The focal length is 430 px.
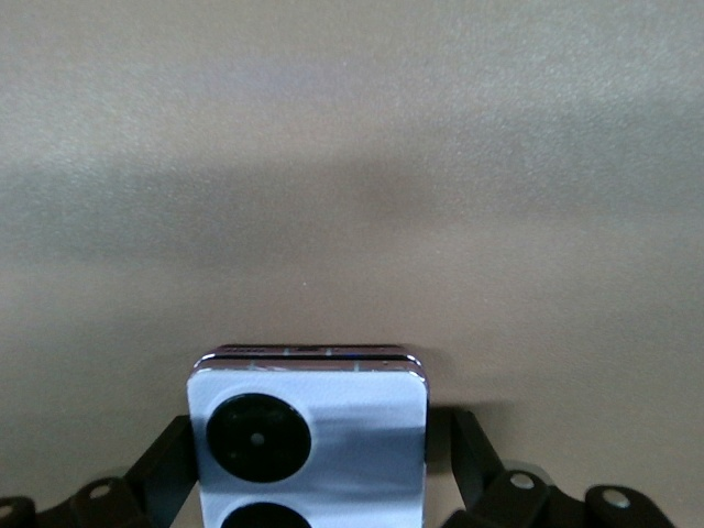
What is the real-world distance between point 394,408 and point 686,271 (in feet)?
0.311

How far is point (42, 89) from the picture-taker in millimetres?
118

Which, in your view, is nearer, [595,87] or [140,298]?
[595,87]

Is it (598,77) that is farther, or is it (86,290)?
(86,290)

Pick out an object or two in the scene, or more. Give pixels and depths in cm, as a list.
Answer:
- phone (307, 440): 12.2 cm

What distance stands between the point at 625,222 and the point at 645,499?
7.1 cm

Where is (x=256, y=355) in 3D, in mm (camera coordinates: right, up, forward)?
(-29, -27, 126)

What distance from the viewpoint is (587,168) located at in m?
0.118

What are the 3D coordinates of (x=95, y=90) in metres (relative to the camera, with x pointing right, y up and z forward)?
(-0.073, 0.049, 0.118)

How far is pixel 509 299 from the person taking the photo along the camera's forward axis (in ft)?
0.421

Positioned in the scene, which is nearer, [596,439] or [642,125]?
[642,125]

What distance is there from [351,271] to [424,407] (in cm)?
4.5

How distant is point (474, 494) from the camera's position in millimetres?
119

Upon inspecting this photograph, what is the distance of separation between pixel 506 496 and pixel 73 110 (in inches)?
6.01

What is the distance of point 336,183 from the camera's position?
0.122 m

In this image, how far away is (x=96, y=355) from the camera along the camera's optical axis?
5.47 inches

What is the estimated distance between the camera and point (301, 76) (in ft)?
0.377

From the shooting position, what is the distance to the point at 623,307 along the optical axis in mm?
127
